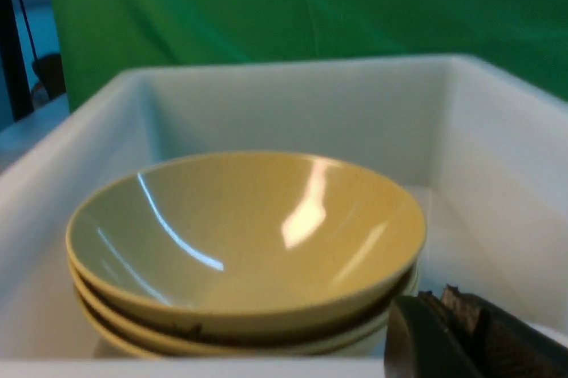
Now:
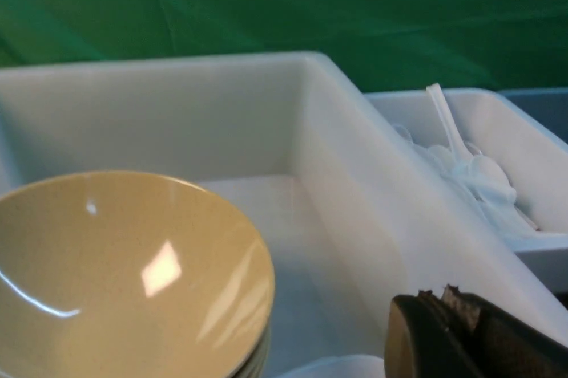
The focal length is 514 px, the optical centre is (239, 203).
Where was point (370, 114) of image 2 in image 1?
[531, 97]
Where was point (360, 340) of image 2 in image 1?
hidden
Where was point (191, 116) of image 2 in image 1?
[329, 116]
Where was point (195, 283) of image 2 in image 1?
[340, 243]
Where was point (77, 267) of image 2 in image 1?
[221, 224]
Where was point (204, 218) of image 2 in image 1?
[351, 180]
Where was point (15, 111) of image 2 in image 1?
[168, 103]
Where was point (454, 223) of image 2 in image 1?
out of view
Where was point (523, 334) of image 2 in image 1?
on the gripper
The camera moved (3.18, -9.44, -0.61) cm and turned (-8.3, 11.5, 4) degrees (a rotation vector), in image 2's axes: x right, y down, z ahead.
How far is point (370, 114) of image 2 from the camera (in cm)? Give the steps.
Same point in image 1: (531, 97)
Lens distortion: small
Corrected for the turn = (531, 97) rotated by (8.3, -11.5, -4) degrees = (406, 13)
Disparity in y = 13 - 114 = -101 px
Pixels from centre = 13 - 203 = -190 px
Depth = (focal length × move down - pixels from centre × move ahead) / disparity = (514 × (-9.44) - (-190) × (-0.61)) / (-101) = (-4852.16 - 115.9) / (-101) = -4968.06 / (-101) = 49.2 cm
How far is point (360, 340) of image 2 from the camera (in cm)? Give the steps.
Same point in image 1: hidden, so can't triangulate
Depth ≈ 46.1 cm
